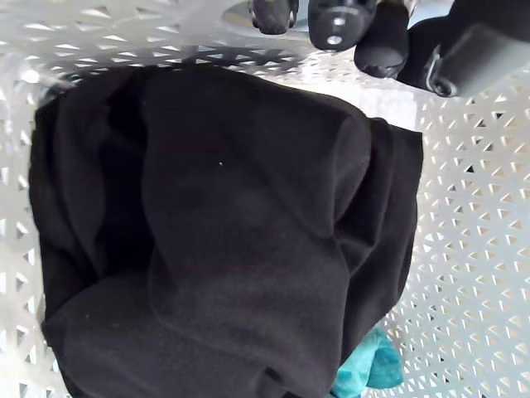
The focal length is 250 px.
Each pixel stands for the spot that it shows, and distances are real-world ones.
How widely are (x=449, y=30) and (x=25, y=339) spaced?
0.170 m

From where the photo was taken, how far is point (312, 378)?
94 millimetres

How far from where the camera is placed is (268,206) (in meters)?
0.080

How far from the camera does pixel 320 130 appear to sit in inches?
3.16

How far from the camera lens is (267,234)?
0.079m

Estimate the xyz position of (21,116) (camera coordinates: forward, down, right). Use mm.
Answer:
(94, -34, -96)

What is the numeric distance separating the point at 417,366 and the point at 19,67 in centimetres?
33.1

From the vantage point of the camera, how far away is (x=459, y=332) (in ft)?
0.646

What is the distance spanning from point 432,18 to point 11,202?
5.92 inches

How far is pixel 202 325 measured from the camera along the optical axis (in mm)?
78

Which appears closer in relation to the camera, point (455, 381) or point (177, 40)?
point (177, 40)

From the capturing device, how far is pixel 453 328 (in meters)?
0.200

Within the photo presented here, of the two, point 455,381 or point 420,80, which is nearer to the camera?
point 420,80

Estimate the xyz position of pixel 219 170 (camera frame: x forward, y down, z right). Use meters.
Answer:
(0.079, -0.011, -0.017)

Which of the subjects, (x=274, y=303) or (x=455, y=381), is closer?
(x=274, y=303)

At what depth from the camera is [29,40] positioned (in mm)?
85

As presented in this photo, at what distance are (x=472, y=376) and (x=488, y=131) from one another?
0.602ft

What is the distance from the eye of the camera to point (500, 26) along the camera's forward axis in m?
0.059

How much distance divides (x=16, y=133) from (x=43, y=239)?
0.041 meters

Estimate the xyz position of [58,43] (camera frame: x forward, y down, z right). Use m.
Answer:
(0.091, -0.059, -0.078)

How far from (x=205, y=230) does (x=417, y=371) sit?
25.9cm
